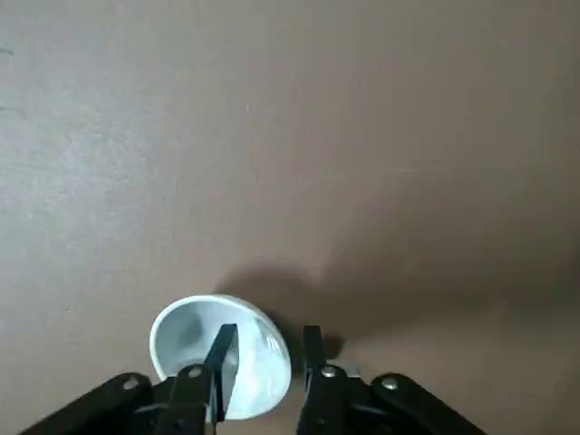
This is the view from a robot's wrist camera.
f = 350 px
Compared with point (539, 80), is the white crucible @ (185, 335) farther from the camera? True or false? true
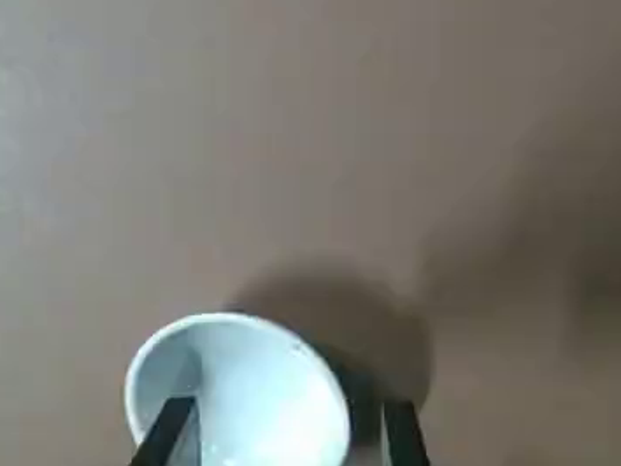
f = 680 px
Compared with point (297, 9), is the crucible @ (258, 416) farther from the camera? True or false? true
